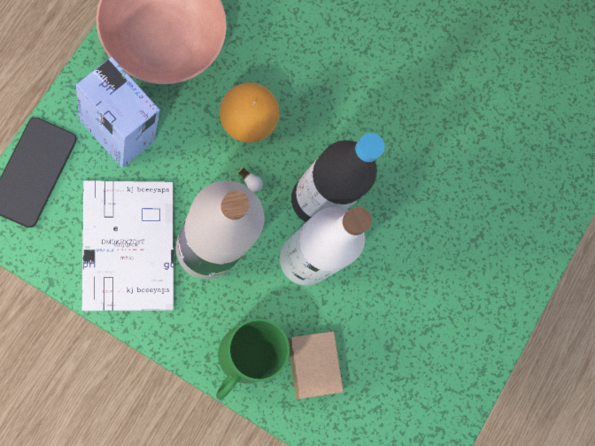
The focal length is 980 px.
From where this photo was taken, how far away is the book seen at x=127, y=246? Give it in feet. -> 4
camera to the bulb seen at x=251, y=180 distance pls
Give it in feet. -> 5
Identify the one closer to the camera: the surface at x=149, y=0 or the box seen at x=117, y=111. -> box seen at x=117, y=111
